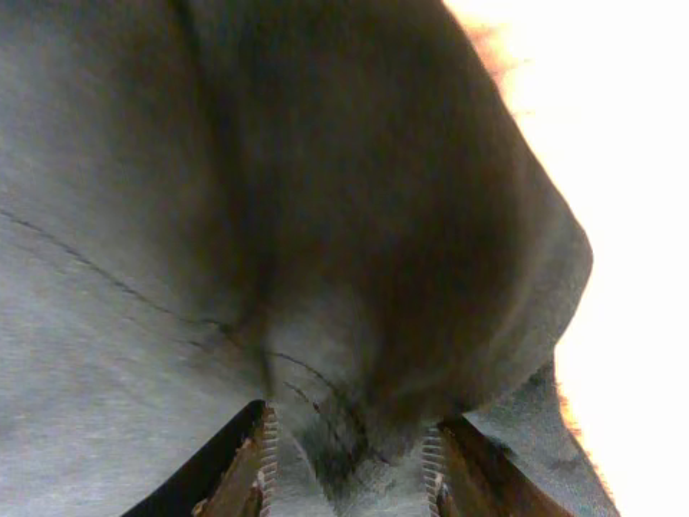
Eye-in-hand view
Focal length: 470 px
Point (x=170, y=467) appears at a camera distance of 12 centimetres.
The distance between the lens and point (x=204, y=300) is 10 centimetres.
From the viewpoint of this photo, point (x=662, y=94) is 8 centimetres away.
